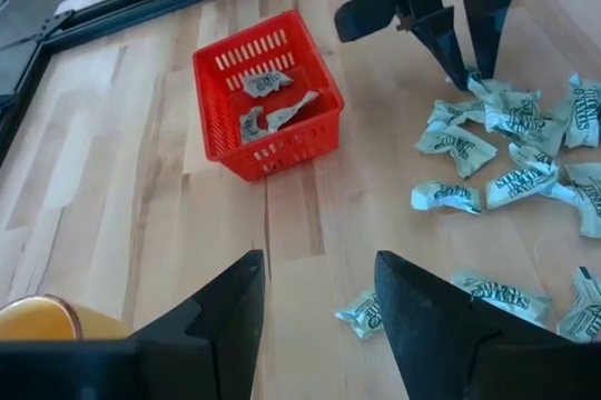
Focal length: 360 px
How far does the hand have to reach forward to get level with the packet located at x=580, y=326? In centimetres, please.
~6.2 centimetres
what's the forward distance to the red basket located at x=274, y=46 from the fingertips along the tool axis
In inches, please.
~11.9 inches
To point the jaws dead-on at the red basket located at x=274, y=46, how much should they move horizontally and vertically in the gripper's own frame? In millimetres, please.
left 25 millimetres / up 82 millimetres
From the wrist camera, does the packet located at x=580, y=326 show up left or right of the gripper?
right
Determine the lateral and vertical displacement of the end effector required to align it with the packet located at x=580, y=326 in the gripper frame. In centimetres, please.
right 14.7 centimetres / down 7.2 centimetres
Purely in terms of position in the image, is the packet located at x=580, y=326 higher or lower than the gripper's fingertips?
lower
